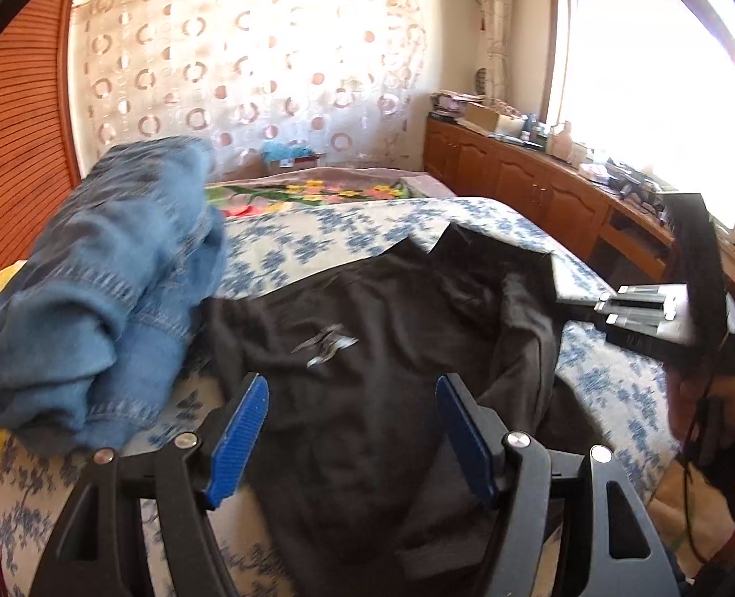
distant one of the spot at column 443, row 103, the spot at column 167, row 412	the spot at column 443, row 103
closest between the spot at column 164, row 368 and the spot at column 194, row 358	the spot at column 164, row 368
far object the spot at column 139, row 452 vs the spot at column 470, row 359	the spot at column 470, row 359
